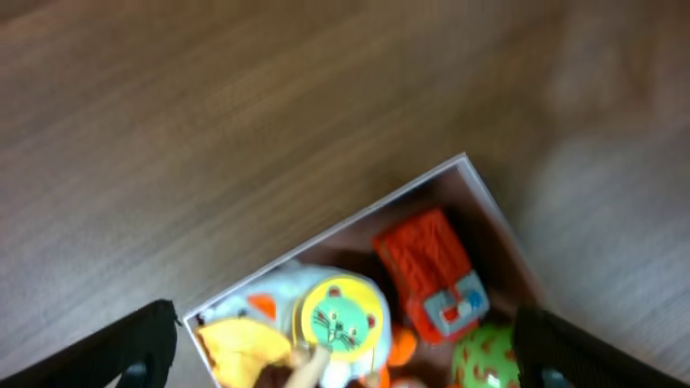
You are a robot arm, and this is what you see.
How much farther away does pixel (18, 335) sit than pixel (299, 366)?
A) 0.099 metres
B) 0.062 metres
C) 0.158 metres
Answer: B
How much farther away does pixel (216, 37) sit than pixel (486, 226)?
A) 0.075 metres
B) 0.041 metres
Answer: A
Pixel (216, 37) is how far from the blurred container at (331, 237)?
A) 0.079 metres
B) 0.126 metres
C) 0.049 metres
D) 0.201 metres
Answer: D
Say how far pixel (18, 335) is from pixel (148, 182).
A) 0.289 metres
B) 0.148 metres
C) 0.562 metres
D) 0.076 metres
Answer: B
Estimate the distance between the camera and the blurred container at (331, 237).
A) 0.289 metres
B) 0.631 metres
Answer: A
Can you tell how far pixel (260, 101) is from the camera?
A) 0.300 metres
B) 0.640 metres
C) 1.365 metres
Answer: A
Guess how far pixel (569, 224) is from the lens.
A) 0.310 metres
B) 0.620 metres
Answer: A
